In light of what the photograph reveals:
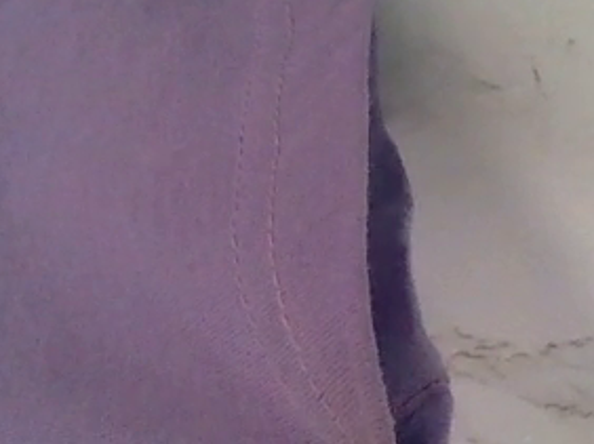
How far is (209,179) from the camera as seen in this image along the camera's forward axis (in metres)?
0.177

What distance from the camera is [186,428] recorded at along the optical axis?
0.181 meters

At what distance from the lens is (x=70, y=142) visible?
18.6cm

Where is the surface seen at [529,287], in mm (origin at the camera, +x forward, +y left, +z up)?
(173, -50, -14)

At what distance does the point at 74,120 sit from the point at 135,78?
17 millimetres

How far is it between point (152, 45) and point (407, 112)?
2.19 inches

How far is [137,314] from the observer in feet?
0.600

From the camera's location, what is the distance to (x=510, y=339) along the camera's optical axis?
175mm

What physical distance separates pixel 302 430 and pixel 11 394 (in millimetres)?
69

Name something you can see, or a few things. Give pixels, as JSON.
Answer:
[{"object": "stitched hem", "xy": [333, 234]}]

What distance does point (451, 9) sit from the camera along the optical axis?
0.173 meters

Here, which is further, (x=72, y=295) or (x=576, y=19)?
(x=72, y=295)

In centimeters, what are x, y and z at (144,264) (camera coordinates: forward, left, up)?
(18.2, 3.2, -0.9)

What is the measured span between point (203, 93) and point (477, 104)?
0.058 m

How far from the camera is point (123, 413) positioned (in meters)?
0.186

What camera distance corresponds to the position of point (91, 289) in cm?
18.6
